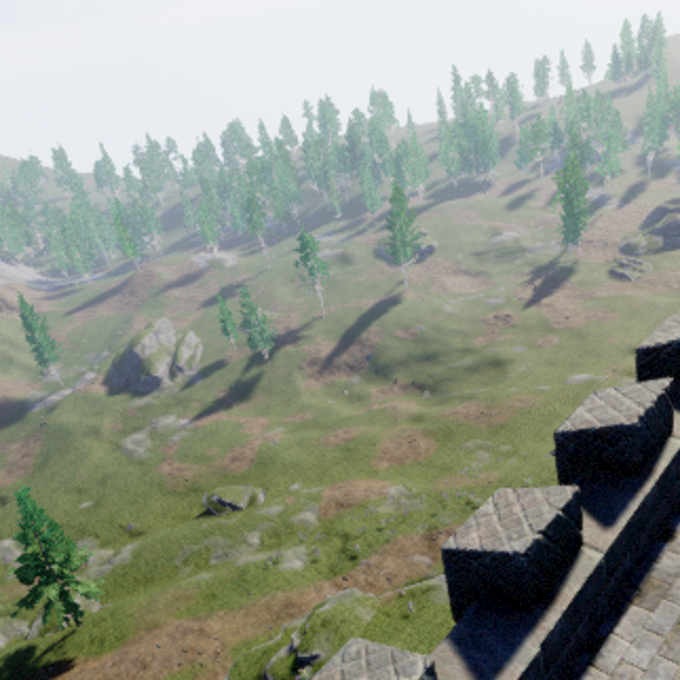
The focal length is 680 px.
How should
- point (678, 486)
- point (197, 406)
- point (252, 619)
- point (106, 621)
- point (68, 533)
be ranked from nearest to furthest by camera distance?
point (678, 486) < point (252, 619) < point (106, 621) < point (68, 533) < point (197, 406)

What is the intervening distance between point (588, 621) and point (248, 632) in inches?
1325

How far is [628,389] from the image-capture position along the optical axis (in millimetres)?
10123

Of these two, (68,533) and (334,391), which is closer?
(68,533)

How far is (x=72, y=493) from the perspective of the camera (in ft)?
217

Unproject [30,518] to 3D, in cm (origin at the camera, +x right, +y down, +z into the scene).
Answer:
(-1736, 1017, 3795)

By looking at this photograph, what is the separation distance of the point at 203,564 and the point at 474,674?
4445 centimetres

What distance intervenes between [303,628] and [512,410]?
35.6 metres

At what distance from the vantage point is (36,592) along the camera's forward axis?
126 ft

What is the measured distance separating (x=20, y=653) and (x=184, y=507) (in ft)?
66.8

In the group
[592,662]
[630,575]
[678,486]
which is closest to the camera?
[592,662]

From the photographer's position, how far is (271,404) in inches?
3046

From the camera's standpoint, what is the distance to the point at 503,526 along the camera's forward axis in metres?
8.04

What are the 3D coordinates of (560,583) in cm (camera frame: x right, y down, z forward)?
(264, 295, 798)

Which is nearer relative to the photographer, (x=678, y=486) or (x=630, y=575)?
(x=630, y=575)

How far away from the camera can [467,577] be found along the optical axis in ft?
26.9

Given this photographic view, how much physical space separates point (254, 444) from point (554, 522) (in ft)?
201

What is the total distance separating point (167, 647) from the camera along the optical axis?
37.5 meters

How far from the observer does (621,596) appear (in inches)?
350

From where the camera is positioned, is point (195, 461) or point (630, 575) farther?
point (195, 461)

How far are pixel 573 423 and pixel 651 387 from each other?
1217mm

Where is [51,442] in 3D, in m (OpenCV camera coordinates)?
(-32.17, 11.73, 75.65)

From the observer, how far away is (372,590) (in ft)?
131
